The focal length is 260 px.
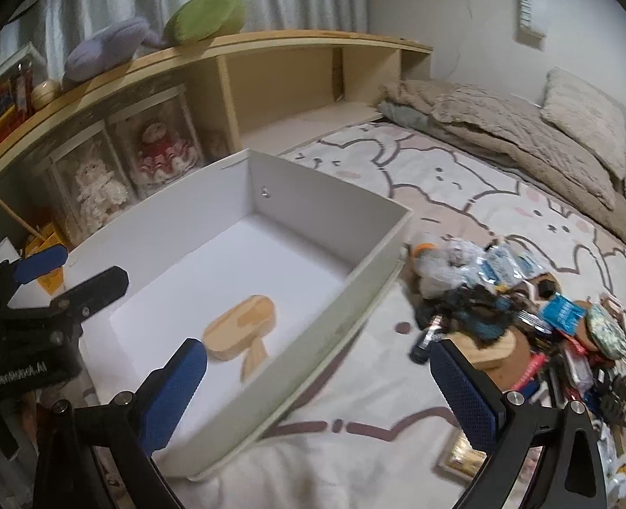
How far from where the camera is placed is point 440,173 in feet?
1.83

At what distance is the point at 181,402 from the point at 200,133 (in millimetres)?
573

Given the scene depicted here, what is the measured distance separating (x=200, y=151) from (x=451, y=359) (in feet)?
1.88

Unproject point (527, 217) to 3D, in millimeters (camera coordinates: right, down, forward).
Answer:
(475, -90, 446)

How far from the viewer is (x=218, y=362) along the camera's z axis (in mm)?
255

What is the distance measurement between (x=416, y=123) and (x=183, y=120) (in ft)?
2.18

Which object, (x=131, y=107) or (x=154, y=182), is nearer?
(x=131, y=107)

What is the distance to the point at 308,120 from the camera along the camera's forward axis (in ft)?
2.50

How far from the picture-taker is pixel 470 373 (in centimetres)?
7.4

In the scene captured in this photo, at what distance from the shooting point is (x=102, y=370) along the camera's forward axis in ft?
0.77

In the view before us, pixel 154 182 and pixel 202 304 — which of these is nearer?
pixel 202 304

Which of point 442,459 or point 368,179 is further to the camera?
point 368,179

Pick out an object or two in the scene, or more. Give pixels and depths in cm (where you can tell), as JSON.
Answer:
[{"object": "round wooden disc", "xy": [489, 349], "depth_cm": 22.7}, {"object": "blue wrapper", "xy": [564, 311]}, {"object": "bed", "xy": [467, 194], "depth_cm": 50.2}, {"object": "small gold box", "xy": [463, 461], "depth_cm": 15.7}]

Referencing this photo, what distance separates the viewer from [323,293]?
322 mm

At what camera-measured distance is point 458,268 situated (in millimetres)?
336

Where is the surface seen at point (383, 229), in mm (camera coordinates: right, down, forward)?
(77, -28, 287)

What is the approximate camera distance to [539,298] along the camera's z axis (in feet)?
0.98

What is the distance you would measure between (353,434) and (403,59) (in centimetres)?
136.6
